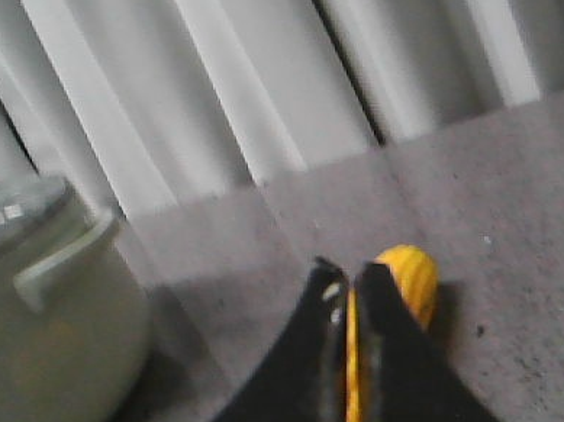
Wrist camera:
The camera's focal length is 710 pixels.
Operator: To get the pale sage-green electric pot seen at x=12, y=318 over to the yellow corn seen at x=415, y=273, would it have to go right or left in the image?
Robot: right
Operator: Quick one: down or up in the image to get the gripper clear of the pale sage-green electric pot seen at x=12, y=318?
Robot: up
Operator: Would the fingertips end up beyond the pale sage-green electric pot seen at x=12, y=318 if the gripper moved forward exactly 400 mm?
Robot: Yes.
